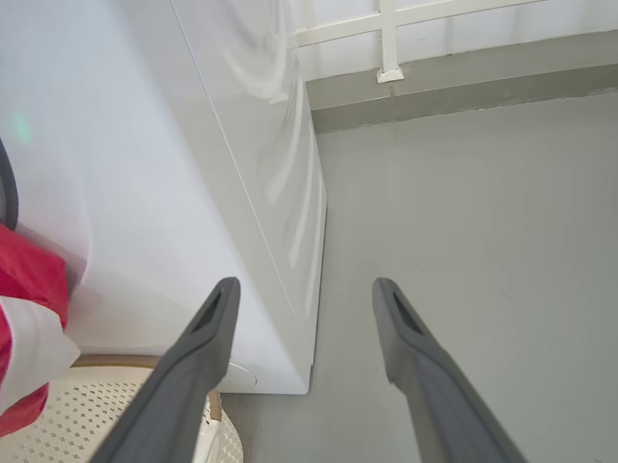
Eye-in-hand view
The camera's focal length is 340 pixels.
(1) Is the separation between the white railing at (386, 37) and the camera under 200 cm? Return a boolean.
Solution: true
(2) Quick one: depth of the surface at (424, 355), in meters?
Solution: 0.08 m
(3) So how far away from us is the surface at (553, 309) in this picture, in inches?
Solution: 19 in
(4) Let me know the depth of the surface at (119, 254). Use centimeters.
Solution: 26 cm
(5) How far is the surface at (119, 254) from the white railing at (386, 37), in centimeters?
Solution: 104 cm
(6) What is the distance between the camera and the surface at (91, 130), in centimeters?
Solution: 19 cm
